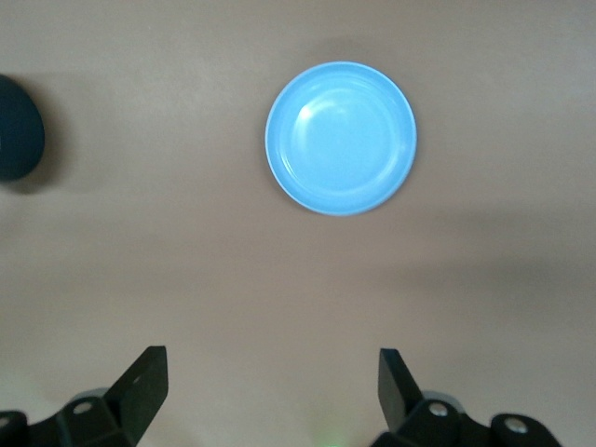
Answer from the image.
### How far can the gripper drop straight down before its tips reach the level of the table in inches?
14.9 inches

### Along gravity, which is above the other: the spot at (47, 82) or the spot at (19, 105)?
The spot at (19, 105)

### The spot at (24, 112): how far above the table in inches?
1.4 inches

